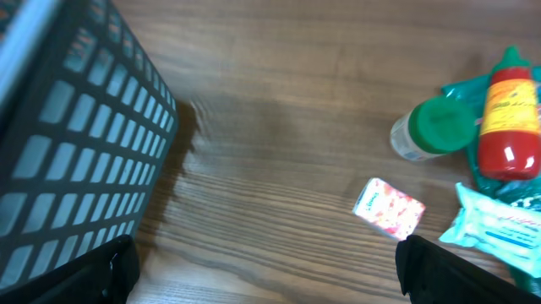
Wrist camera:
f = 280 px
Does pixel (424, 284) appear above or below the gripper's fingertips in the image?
below
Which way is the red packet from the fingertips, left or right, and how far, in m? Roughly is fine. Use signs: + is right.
0.15
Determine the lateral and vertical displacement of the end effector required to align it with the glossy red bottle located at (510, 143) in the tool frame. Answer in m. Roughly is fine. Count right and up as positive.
[0.28, -0.06]
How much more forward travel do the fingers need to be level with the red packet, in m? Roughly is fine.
0.21
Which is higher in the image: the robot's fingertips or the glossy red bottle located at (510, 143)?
the glossy red bottle located at (510, 143)
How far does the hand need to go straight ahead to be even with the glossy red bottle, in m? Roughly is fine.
0.23
